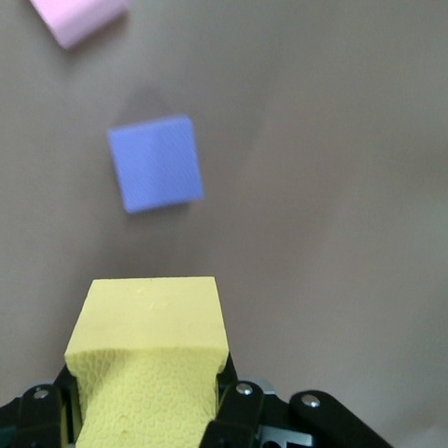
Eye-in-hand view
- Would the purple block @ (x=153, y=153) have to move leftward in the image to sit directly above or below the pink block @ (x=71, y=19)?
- yes
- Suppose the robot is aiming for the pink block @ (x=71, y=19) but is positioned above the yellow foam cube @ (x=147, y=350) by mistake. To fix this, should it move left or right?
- left
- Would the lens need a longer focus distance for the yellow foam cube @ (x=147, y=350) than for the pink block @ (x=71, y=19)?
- no
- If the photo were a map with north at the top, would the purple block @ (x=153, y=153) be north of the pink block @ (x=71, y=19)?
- no
